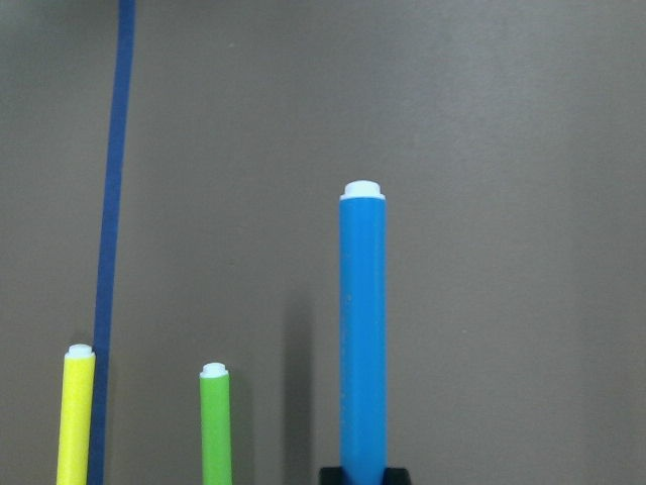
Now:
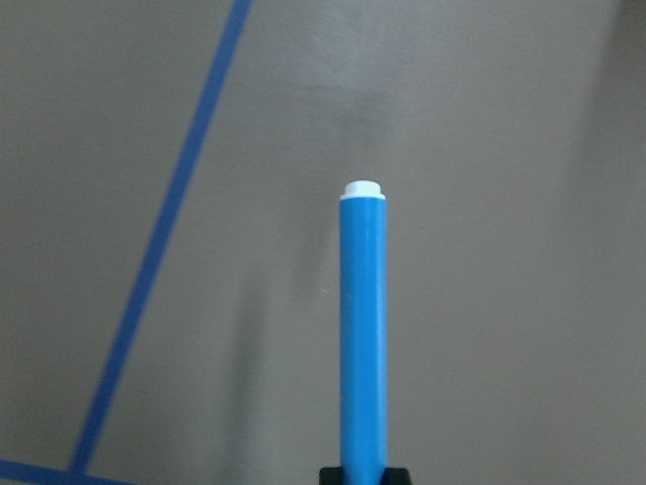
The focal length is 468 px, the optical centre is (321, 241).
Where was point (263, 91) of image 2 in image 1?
out of view
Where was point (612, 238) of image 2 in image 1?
out of view
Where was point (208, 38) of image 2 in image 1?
out of view
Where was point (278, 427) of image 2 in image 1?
out of view
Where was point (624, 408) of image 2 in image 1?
out of view
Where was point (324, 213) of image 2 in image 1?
out of view
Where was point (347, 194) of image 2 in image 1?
moved
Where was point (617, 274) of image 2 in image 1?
out of view
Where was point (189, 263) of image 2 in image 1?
out of view
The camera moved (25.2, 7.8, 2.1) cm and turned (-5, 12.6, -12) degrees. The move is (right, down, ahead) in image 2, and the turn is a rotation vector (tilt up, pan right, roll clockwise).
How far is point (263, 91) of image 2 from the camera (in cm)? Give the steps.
Same point in image 1: out of view, so can't triangulate
Depth by eye ≈ 27.7 cm
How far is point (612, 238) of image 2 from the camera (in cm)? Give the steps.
Same point in image 1: out of view, so can't triangulate
Depth by eye ≈ 31.3 cm
